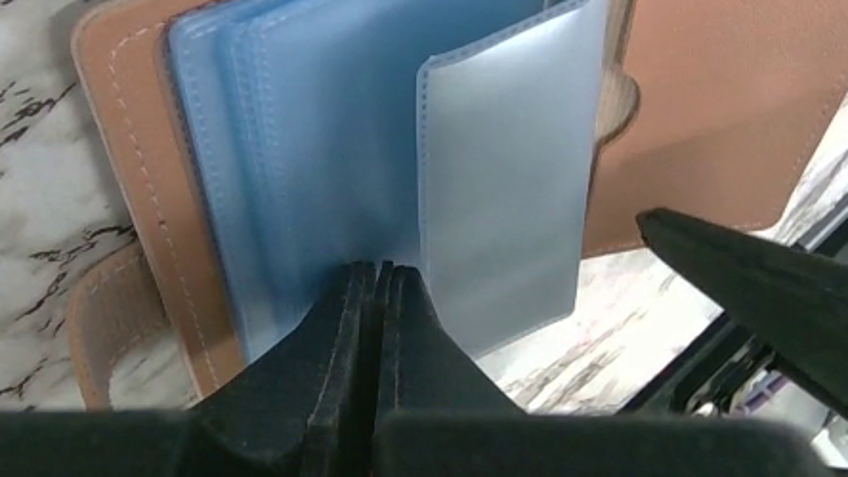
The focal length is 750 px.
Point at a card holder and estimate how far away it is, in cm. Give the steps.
Location: (340, 90)
Edges: (206, 193), (598, 93)
Size in pixels = √((598 - 206)² + (193 - 93)²) = 405 px
Physical size ≈ 6.5 cm
Depth = focal length · physical size / size in pixels = 750 · 6.5 / 405 = 12.0 cm
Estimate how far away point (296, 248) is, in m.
0.128
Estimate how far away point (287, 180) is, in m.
0.119
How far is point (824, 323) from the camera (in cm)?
14.6
